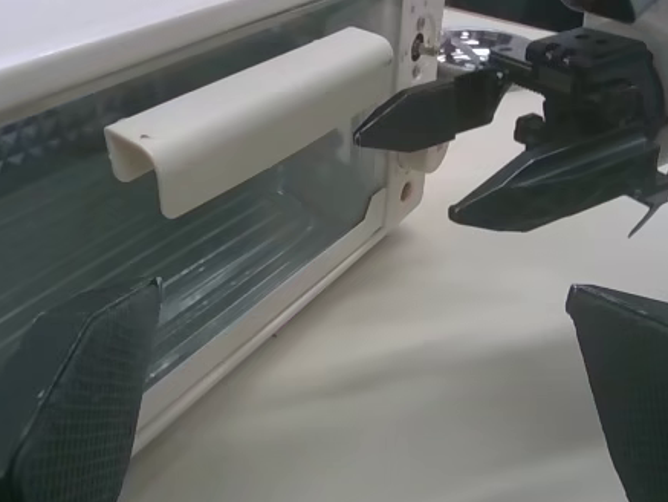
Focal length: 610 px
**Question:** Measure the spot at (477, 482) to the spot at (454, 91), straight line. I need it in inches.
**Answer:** 7.0 in.

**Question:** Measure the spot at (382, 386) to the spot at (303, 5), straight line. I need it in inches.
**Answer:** 7.4 in.

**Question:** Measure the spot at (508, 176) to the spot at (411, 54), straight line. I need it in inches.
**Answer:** 5.0 in.

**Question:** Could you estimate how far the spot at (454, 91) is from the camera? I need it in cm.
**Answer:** 27.7 cm.

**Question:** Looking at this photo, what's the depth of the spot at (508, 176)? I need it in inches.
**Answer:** 8.1 in.

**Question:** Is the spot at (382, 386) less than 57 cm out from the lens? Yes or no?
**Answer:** Yes.

